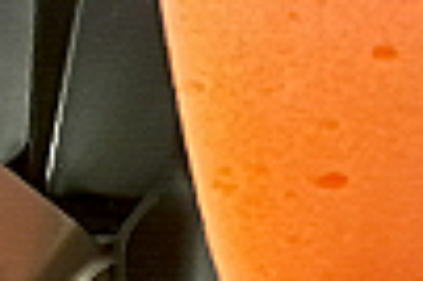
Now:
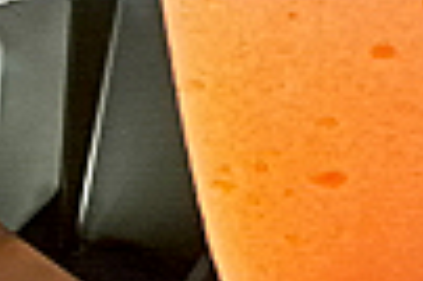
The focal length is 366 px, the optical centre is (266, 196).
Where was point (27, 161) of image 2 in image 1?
out of view
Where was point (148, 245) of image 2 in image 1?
[111, 194]
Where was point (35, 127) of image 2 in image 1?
[5, 91]
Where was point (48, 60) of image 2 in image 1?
[16, 27]
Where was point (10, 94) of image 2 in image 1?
out of view
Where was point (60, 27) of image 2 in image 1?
out of view
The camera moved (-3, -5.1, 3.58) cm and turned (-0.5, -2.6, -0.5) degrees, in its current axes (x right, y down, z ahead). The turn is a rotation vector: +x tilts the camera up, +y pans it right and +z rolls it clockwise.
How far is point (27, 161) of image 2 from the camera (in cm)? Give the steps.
Match in image 1: out of view, so can't triangulate
Depth ≈ 38.2 cm
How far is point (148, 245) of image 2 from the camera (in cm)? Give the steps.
Match in image 1: (111, 194)
Lens distortion: small
With the camera's turn undone = (111, 194) rotated by (0.5, 2.6, 0.5) degrees = (130, 190)
Shift in y = 190 - 245 = -55 px
Pixels from centre = 190 - 196 = -6 px
Depth = (focal length × move down - pixels from centre × move ahead) / shift = (366 × (-5.1) - (-6) × 3.58) / (-55) = (-1866.6 - (-21.48)) / (-55) = -1845.12 / (-55) = 33.5 cm
